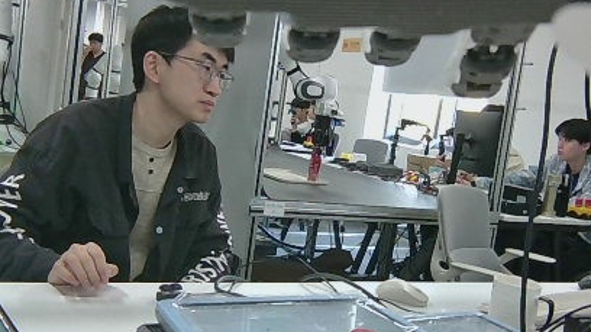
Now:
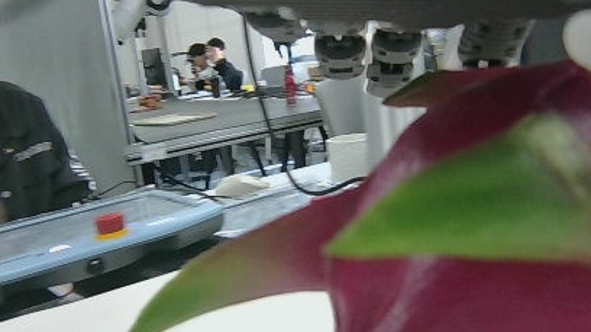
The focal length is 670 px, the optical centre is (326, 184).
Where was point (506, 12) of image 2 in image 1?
on the gripper
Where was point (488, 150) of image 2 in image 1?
out of view
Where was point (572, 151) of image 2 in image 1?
out of view
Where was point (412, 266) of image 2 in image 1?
out of view
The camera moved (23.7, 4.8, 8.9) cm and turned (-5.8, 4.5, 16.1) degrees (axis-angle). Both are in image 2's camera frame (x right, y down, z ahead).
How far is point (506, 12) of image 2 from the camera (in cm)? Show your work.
Match in image 1: it moves with the camera, so can't triangulate
Depth by eye ≈ 10.1 cm
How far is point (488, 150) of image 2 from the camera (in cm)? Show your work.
Match in image 1: out of view, so can't triangulate
Depth by eye ≈ 10.6 cm
